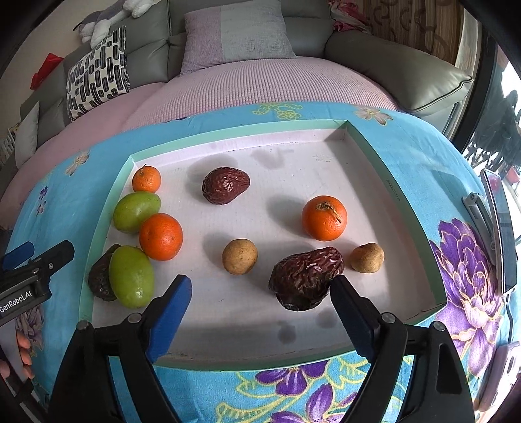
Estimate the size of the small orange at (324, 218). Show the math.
Real size ~ 3.3 cm
Edges: (324, 195), (324, 240)
Size in the image = 240 - 195 = 45 px
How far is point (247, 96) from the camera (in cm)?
33.8
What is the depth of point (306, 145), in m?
0.220
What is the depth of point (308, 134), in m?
0.219
